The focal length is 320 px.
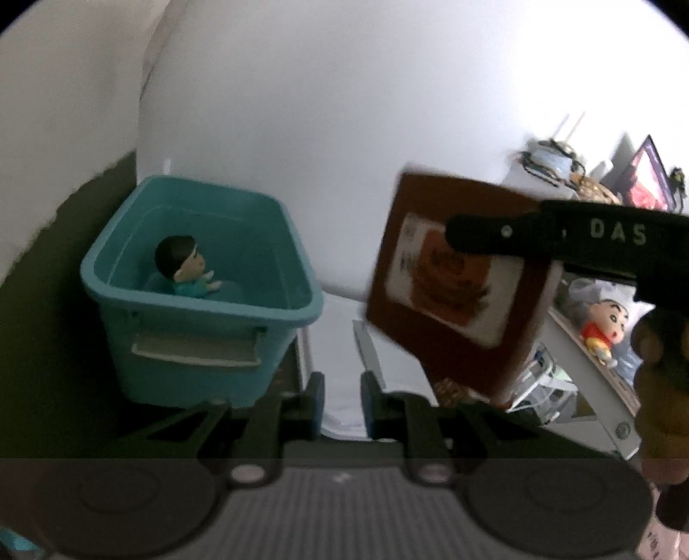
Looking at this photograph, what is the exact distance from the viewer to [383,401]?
10.2cm

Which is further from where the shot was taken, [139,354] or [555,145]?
[555,145]

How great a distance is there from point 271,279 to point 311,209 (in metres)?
0.17

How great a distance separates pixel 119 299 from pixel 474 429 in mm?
201

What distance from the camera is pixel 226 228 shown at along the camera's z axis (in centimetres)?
41.9

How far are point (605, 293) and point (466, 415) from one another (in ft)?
1.73

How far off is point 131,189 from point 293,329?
274mm

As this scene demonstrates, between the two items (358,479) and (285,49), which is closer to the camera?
(358,479)

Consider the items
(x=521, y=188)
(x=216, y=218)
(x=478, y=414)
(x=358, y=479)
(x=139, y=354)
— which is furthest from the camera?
(x=521, y=188)

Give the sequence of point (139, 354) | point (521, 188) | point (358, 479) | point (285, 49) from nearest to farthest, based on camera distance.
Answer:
point (358, 479)
point (139, 354)
point (285, 49)
point (521, 188)

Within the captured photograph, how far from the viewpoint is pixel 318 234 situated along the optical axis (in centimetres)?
51.4

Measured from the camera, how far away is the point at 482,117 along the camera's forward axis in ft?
1.39

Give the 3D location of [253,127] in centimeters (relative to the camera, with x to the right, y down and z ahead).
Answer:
(-12.6, -23.8, 37.6)

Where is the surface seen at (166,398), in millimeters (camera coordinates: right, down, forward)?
(-167, 92, 252)

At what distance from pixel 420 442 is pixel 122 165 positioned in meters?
0.37

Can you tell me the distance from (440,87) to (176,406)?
1.754ft

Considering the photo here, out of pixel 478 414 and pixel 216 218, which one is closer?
pixel 478 414

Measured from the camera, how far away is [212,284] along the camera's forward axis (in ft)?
1.38

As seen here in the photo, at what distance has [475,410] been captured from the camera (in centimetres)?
8.4

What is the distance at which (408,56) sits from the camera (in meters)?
0.33

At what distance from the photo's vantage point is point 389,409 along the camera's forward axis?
0.10 meters

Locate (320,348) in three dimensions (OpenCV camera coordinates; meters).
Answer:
(-0.032, 0.064, 0.413)

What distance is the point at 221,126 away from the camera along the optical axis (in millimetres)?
364
